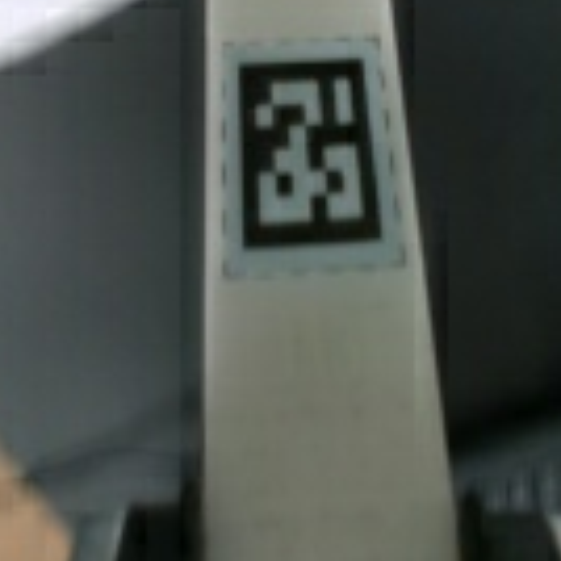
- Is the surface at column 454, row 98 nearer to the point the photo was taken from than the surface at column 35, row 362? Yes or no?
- Yes.
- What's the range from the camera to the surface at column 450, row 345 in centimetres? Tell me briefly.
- 45.7 centimeters from the camera.
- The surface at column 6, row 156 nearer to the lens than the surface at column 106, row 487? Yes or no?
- Yes.
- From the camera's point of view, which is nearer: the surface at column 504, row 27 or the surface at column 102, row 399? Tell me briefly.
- The surface at column 504, row 27 is closest.
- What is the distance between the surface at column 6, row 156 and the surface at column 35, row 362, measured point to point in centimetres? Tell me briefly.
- My estimate is 11.0 centimeters.
